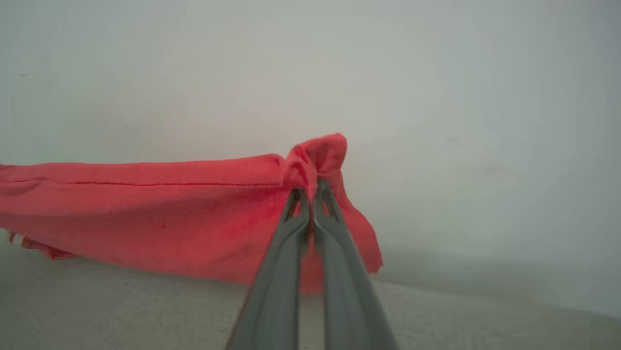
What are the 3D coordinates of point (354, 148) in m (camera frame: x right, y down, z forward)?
(0.052, -0.026, 0.270)

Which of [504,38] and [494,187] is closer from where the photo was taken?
[504,38]

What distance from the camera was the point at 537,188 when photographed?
0.253 metres

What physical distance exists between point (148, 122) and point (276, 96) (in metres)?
0.181

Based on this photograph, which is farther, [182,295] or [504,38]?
[182,295]

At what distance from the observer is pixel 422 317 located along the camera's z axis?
9.01 inches

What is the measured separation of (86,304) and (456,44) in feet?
1.374

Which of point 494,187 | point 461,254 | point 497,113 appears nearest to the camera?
point 497,113

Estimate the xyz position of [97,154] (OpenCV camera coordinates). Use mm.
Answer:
(-325, -25, 352)

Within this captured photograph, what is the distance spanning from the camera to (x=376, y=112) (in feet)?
0.798

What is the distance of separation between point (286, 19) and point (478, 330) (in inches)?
13.65

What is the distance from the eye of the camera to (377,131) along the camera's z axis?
0.834 feet

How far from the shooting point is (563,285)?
316 mm

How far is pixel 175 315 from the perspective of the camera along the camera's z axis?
0.695ft

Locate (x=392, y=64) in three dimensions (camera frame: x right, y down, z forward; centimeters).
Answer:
(7.7, -9.9, 21.9)

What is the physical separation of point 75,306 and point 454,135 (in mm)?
409

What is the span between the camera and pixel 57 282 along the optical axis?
0.770 ft

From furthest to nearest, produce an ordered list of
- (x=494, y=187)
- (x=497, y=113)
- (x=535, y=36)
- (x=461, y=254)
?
1. (x=461, y=254)
2. (x=494, y=187)
3. (x=497, y=113)
4. (x=535, y=36)

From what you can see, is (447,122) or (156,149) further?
(156,149)

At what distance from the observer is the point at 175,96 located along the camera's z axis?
0.903ft

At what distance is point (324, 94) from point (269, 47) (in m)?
0.069

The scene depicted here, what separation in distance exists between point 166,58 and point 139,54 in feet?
0.111

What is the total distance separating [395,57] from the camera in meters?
0.217
